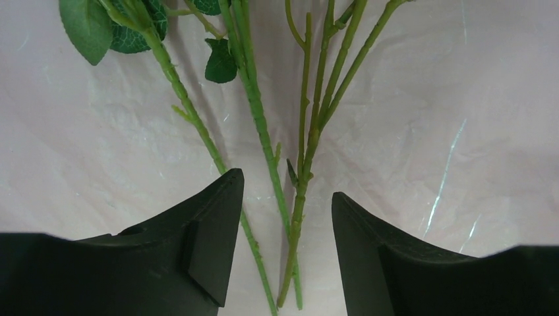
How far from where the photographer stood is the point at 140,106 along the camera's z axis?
160 millimetres

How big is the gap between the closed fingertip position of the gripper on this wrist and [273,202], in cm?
5.0

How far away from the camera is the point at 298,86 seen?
0.502 feet

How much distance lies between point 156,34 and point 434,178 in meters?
0.18

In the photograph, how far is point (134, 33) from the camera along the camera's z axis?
0.13 metres

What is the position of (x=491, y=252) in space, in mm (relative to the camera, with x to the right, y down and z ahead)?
(158, 70, 215)

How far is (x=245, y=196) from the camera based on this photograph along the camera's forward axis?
0.19 metres

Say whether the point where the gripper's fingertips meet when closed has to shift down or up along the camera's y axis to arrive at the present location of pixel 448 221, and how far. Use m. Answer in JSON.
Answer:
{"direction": "down", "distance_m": 0.024}

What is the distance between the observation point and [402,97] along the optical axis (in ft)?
0.52

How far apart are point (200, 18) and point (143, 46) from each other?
0.03 m

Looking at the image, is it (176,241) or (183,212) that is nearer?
(176,241)

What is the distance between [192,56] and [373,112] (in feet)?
0.34

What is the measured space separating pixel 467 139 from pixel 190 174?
0.17 m

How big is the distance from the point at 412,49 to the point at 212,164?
130mm

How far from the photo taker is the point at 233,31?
0.12m

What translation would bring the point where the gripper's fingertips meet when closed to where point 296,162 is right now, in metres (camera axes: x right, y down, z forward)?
(0.008, -0.017, 0.025)

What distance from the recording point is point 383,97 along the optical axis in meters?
0.16

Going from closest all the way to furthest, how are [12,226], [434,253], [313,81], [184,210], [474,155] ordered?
1. [434,253]
2. [184,210]
3. [313,81]
4. [474,155]
5. [12,226]

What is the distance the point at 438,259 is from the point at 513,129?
15.0 cm

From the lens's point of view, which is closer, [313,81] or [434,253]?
[434,253]

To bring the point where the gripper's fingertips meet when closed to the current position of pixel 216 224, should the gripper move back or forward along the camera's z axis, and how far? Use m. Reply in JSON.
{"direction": "back", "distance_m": 0.045}

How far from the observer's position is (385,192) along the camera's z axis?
0.19 meters

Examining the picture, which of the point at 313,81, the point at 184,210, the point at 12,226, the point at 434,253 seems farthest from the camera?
the point at 12,226

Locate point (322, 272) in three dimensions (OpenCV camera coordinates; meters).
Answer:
(0.032, 0.095, 0.240)

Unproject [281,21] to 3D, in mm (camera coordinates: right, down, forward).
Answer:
(-1, -67, 136)

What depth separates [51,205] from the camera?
20.2 cm

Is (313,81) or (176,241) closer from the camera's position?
(176,241)
